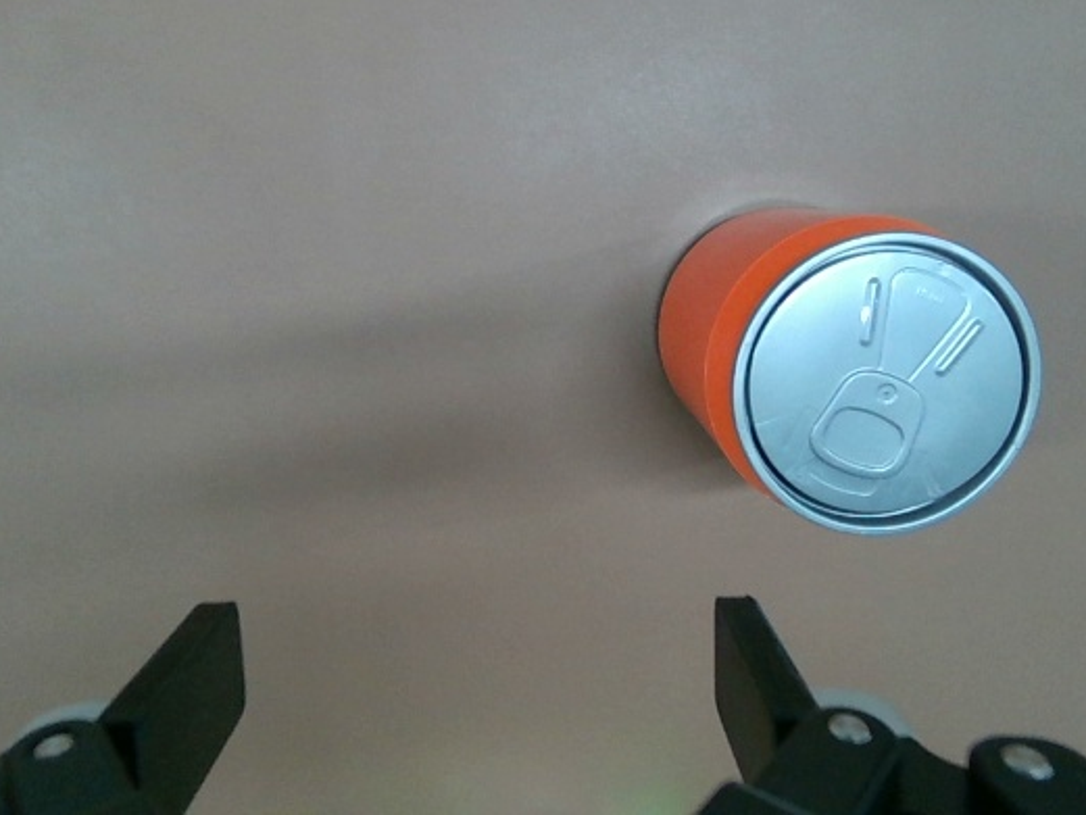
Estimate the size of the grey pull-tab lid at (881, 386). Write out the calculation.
Actual size ≈ 16.3 cm
Opposite edges: (770, 484), (1004, 280)
Apparent size = √((1004 − 770)² + (484 − 280)²) = 310 px
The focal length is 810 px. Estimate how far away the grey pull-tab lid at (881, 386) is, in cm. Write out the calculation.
Depth = focal length × actual size ÷ apparent size = 810 × 16.3 ÷ 310 = 42.6 cm
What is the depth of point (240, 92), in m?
0.602
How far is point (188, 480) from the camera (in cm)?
65.1
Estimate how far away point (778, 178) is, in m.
0.613
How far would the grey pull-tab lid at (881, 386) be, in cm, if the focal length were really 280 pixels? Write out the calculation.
Depth = focal length × actual size ÷ apparent size = 280 × 16.3 ÷ 310 = 14.7 cm
